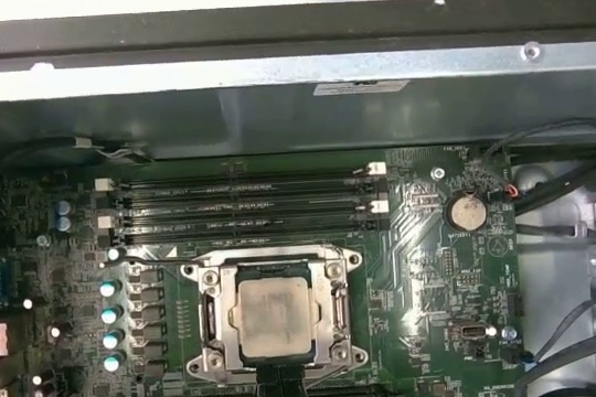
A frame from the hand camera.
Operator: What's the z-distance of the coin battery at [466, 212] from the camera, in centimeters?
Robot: 24.5 cm.
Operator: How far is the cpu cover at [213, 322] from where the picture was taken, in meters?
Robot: 0.243 m.
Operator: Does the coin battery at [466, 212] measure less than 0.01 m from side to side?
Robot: No.
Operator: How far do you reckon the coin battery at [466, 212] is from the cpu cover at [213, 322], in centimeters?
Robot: 15.4 cm.
